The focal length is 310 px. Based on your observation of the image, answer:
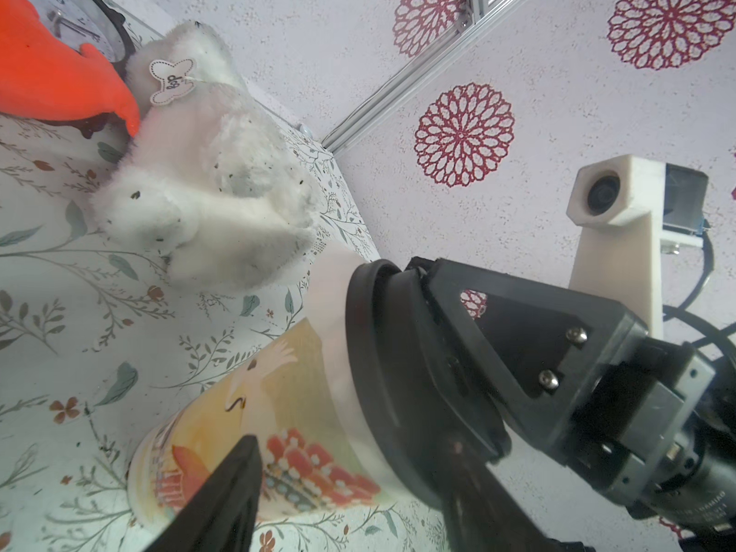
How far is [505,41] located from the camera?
0.641 m

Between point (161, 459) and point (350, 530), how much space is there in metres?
0.197

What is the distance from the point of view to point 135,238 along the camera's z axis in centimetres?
18.8

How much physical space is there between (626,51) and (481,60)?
0.247 meters

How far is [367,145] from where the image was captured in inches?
30.75

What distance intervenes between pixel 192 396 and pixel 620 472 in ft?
0.750

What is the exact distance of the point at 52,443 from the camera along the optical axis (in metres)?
0.143

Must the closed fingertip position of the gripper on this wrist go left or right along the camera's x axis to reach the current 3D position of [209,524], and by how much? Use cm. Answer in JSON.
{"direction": "left", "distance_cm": 2.6}

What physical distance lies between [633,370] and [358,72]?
0.694 meters

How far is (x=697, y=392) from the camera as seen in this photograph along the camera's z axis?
0.111 m

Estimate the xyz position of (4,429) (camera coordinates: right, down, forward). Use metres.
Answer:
(-0.164, 0.065, 0.133)

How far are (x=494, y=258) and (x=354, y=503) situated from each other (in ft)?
2.096

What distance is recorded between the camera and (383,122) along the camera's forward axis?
0.764 m

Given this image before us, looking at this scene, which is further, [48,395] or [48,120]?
[48,120]

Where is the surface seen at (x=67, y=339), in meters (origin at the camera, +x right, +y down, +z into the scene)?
(-0.166, 0.033, 0.164)

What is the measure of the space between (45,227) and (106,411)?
109mm

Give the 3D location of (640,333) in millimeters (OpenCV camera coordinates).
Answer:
(98, 19, 115)

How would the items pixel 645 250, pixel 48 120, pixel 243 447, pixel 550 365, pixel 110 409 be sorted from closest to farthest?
pixel 243 447 < pixel 550 365 < pixel 645 250 < pixel 110 409 < pixel 48 120

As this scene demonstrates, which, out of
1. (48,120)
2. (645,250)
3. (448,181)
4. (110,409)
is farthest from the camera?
(448,181)

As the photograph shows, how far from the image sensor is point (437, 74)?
69.9cm

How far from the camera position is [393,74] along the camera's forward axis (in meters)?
0.698

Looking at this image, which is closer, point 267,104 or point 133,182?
point 133,182

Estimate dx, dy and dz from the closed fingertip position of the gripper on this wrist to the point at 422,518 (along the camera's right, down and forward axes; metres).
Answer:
(0.068, 0.220, 0.276)

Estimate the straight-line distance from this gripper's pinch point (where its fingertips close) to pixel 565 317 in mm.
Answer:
86

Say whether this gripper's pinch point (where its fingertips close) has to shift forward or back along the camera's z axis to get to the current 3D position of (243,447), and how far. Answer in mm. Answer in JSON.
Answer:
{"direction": "back", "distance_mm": 18}

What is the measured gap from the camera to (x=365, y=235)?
0.645 meters

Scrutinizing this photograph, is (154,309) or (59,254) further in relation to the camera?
(154,309)
